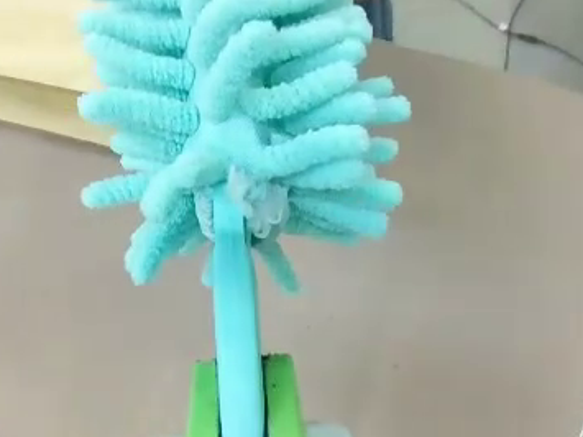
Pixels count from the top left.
Q1. What's the distance from my viewpoint to the spot at pixel <40, 406> in inches? Answer in JSON.
A1. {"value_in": 25.6}

Q2. I'm trying to tell which is farther from the camera, the spot at pixel <43, 273> or the spot at pixel <550, 349>. Answer in JSON.
A2. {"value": "spot at pixel <43, 273>"}

Q3. Which is nearer to the camera, would you say: the spot at pixel <347, 184> or the spot at pixel <117, 227>? Answer in JSON.
A3. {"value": "spot at pixel <347, 184>"}

Q4. Please report the distance between the lens and the spot at pixel <467, 51>. Measure in inches. Answer in JSON.
A4. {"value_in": 60.6}

Q5. What depth would a depth sensor at the camera report for the spot at pixel <13, 243> in inches? Answer in JSON.
A5. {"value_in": 26.3}

Q6. Compute the norm of the vector from the spot at pixel <117, 227> to the spot at pixel <550, 349>. Measure in inches. Answer in JSON.
A6. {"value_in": 19.1}

Q7. Please determine how far apart the spot at pixel <40, 406> and the spot at pixel <347, 184> are. Measure in inches. Answer in JSON.
A7. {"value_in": 25.4}

